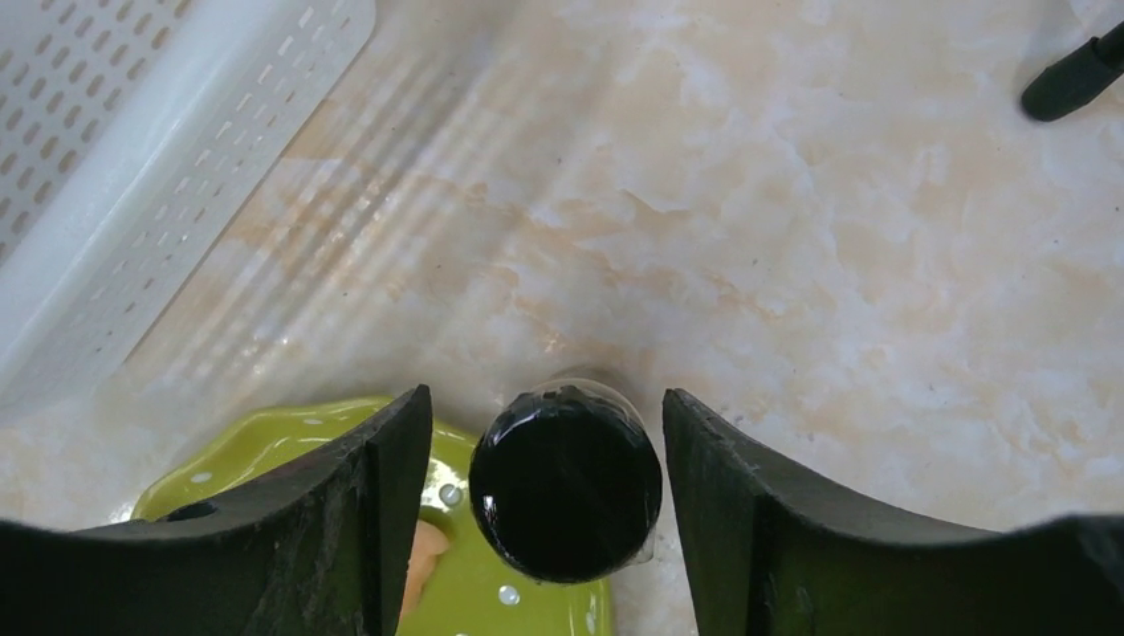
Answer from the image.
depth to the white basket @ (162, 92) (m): 0.125
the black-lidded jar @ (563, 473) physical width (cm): 3.9
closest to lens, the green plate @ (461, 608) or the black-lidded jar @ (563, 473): black-lidded jar
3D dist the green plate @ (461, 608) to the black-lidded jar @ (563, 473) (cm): 13.3
